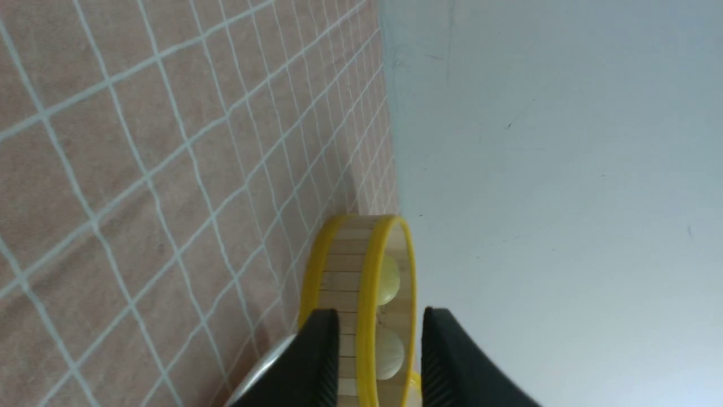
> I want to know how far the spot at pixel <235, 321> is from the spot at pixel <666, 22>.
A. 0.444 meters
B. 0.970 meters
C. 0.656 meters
C
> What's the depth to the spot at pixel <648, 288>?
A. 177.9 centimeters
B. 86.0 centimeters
B
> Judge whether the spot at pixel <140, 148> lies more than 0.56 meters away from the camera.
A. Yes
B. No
B
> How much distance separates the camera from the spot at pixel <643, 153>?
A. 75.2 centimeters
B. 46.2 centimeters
A
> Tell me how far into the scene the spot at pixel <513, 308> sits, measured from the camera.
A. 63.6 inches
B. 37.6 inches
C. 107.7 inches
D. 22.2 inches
B
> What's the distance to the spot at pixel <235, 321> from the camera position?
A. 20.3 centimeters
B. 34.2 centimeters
B
